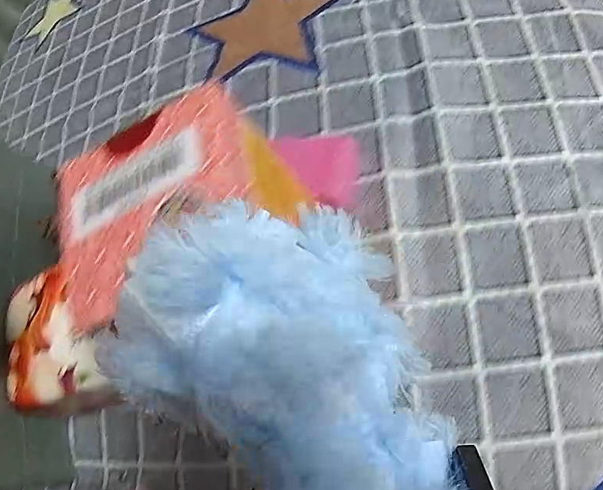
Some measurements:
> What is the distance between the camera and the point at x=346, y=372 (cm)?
9.5 cm.
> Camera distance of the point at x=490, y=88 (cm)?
29.5 cm.
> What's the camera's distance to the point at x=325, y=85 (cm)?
34.2 cm.
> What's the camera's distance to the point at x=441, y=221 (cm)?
27.7 cm.
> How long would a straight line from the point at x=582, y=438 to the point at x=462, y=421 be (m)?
0.068 m.
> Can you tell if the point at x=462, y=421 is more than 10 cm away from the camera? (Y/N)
Y.
